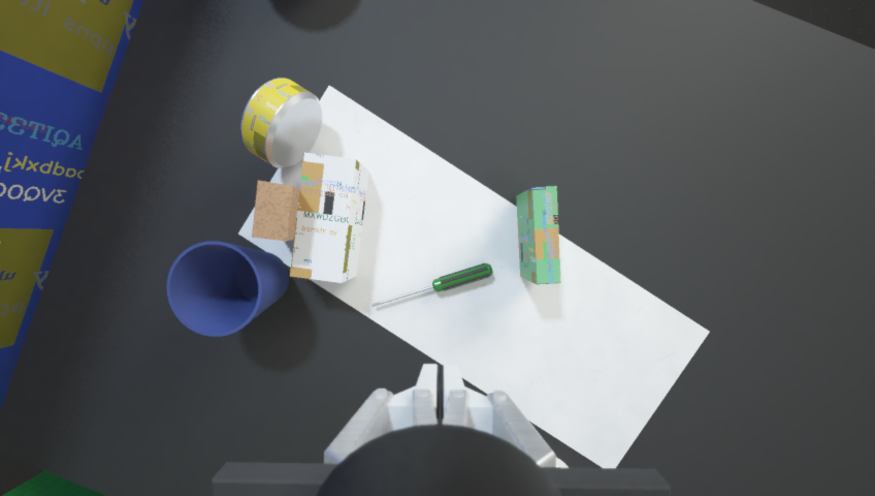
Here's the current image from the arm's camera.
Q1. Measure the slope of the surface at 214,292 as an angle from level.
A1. 80 degrees

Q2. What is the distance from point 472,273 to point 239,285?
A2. 0.275 m

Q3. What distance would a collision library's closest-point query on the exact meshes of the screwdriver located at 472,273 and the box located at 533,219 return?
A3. 0.033 m

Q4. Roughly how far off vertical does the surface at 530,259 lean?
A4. 1 degree

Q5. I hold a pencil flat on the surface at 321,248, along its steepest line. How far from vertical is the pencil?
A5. 90 degrees

